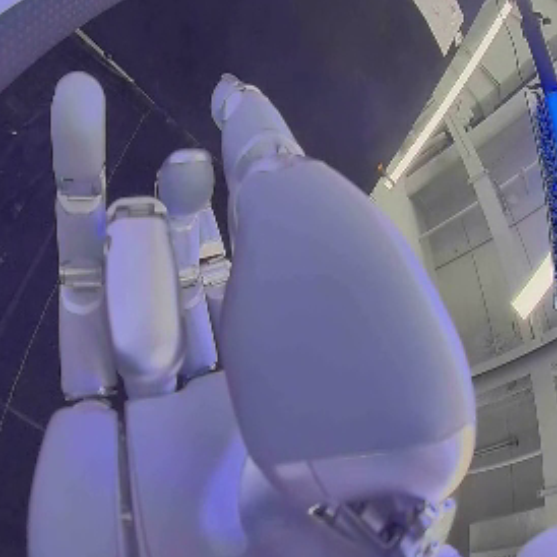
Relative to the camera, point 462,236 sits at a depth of 248.7cm.
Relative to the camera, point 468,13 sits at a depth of 85.3cm.
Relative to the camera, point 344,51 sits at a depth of 87.2cm.
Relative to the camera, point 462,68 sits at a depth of 197.5cm.
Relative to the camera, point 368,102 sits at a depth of 100.0cm.
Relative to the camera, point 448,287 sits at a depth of 251.1cm.
